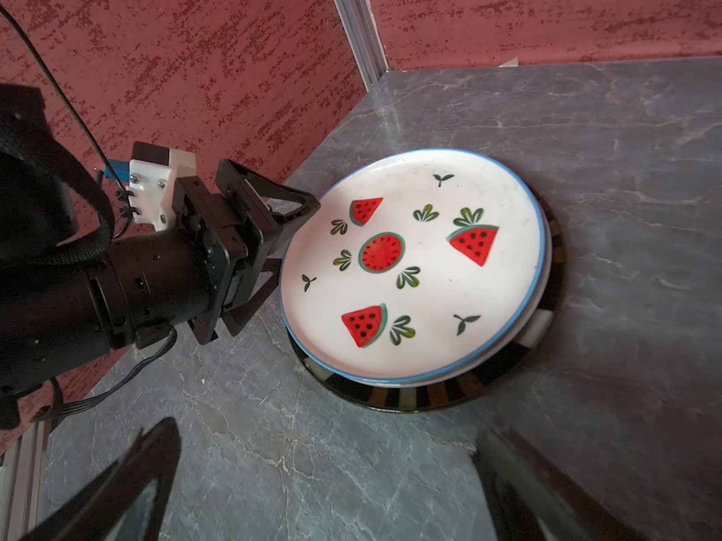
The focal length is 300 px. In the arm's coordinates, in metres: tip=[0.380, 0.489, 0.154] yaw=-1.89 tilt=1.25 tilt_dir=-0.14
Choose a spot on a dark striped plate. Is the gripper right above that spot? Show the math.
Dark striped plate: at (435, 398)
Where the gripper would land: (430, 499)
Offset right in the image ≈ 0.019 m
Offset up in the image ≈ 0.043 m
Image right, in the arm's axes = (cos(yaw), sin(yaw)) = (cos(-1.89), sin(-1.89)) = (-0.314, -0.949)
Image up, in the arm's axes = (-sin(yaw), cos(yaw)) = (0.949, -0.314)
Move = offset right × image right + offset up × image up = 0.019 × (-0.314, -0.949) + 0.043 × (0.949, -0.314) = (0.035, -0.032) m
Target = tip + move = (0.380, 0.489) + (0.035, -0.032) = (0.415, 0.457) m
Distance to move = √(0.035² + (-0.032)²) = 0.047 m
Lined up (within 0.02 m)? 0.047 ≥ 0.02, so no
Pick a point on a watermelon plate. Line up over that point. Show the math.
Watermelon plate: at (411, 262)
Where the gripper would land: (430, 499)
Offset right in the image ≈ 0.025 m (measured in the arm's xy plane; from this camera angle, the point appears left of the landing spot)
Offset up in the image ≈ 0.140 m
Image right, in the arm's axes = (cos(yaw), sin(yaw)) = (cos(-1.89), sin(-1.89)) = (-0.314, -0.949)
Image up, in the arm's axes = (-sin(yaw), cos(yaw)) = (0.949, -0.314)
Move = offset right × image right + offset up × image up = 0.025 × (-0.314, -0.949) + 0.140 × (0.949, -0.314) = (0.125, -0.068) m
Target = tip + move = (0.380, 0.489) + (0.125, -0.068) = (0.505, 0.421) m
Distance to move = √(0.125² + (-0.068)²) = 0.142 m
Lined up already (within 0.02 m)? 0.142 ≥ 0.02, so no
